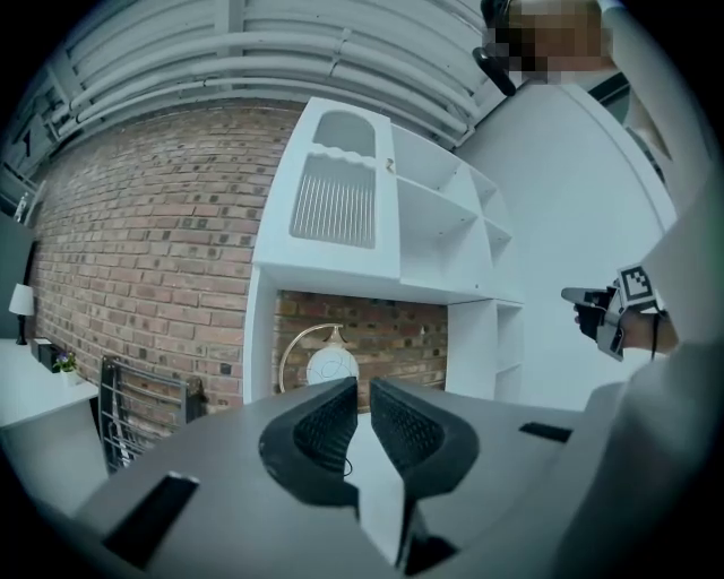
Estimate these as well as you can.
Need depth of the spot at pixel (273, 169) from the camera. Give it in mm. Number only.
655
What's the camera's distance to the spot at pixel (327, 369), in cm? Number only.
37.7
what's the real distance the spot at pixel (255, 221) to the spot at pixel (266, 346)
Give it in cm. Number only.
51.0
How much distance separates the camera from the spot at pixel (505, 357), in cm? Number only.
64.5
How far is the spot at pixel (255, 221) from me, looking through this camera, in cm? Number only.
60.3
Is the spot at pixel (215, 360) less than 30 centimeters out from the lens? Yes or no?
no
